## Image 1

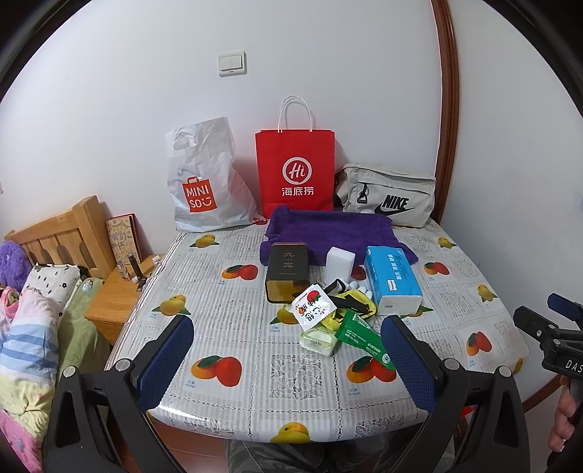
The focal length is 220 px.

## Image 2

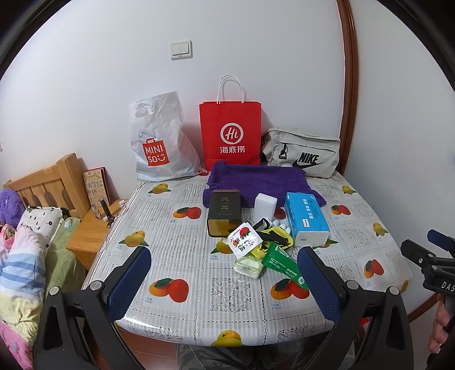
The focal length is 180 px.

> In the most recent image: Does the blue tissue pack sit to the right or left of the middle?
Right
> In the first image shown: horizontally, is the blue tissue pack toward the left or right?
Right
